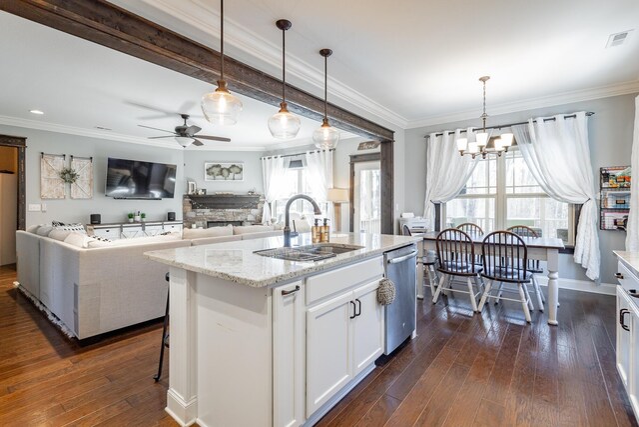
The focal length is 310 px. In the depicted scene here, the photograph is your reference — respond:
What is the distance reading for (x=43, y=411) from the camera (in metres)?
1.85

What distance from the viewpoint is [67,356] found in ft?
8.25

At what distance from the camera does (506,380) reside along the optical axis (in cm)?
219

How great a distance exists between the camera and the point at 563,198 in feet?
13.9

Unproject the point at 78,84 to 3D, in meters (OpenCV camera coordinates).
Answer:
(-3.01, -1.61, 3.81)

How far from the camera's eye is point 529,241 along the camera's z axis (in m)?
3.41

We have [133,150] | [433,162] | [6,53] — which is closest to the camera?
[6,53]

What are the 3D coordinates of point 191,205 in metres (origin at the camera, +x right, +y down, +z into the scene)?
(-3.23, -0.20, 7.68)

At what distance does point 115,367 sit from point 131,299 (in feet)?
2.40

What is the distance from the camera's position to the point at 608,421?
1.76m

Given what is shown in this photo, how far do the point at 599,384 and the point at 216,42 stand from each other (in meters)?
3.84

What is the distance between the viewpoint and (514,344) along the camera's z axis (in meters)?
2.73

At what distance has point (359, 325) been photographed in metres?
2.07

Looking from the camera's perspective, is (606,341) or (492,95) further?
(492,95)

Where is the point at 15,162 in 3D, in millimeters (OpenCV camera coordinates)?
(-6137, -1028, 6160)

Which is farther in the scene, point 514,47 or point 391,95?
point 391,95

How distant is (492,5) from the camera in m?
2.35

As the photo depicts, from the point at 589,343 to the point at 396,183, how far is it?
3361 mm

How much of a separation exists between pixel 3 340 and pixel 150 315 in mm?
1188

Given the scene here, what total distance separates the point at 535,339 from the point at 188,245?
3.58 meters

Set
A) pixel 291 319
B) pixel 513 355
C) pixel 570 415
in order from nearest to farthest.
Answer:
pixel 291 319 < pixel 570 415 < pixel 513 355

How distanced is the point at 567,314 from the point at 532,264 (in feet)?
2.02
